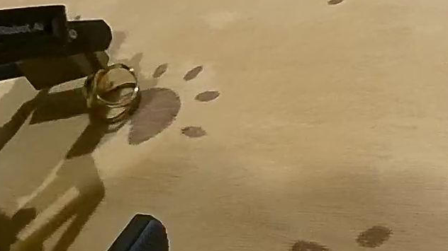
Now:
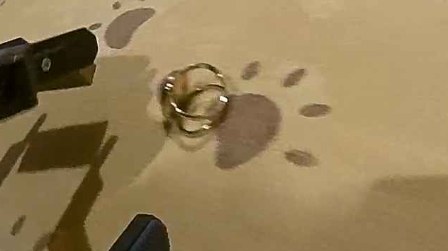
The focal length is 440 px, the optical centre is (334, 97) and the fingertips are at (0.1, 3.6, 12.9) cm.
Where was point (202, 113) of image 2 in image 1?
[119, 103]
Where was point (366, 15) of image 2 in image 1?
[256, 22]
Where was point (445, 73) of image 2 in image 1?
[316, 62]
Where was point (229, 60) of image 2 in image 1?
[143, 64]
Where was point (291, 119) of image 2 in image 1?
[188, 104]
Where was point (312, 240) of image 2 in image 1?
[198, 192]
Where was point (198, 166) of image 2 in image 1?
[114, 143]
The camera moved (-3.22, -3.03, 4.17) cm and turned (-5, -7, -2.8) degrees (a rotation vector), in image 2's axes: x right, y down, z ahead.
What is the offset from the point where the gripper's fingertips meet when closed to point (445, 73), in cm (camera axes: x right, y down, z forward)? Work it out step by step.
Match in image 1: (316, 62)
Lens distortion: small
Corrected for the turn = (316, 62) rotated by (5, 7, 2.8) degrees = (373, 23)
Disparity in x = 373 - 445 = -72 px
Pixels from centre = 373 - 334 = 39 px
Depth = (focal length × move right - pixels from centre × move ahead) / disparity = (440 × (-3.22) - 39 × 4.17) / (-72) = (-1416.8 - 162.63) / (-72) = -1579.43 / (-72) = 21.9 cm
Right of the camera ≈ 5.7 cm
Down from the camera ≈ -1.2 cm
Offset = (right, down, depth) - fingertips = (5.7, -1.2, 21.9) - (0.1, 3.6, 12.9) = (5.6, -4.8, 9.0) cm
Between the fingers? no
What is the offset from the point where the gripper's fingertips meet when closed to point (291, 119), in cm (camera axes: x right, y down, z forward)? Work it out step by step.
Match in image 1: (188, 104)
Lens distortion: small
Corrected for the turn = (188, 104) rotated by (5, 7, 2.8) degrees = (246, 60)
Disparity in y = 60 - 119 = -59 px
Pixels from centre = 60 - 97 = -37 px
Depth = (focal length × move down - pixels from centre × move ahead) / disparity = (440 × (-3.03) - (-37) × 4.17) / (-59) = (-1333.2 - (-154.29)) / (-59) = -1178.91 / (-59) = 20.0 cm
Right of the camera = (x - centre x) × depth / focal length = (291 - 334) × 20.0 / 440 = -2.0 cm
Down from the camera = (y - centre y) × depth / focal length = (119 - 97) × 20.0 / 440 = 1.0 cm
Offset = (right, down, depth) - fingertips = (-2.0, 1.0, 20.0) - (0.1, 3.6, 12.9) = (-2.1, -2.6, 7.1) cm
Between the fingers? no
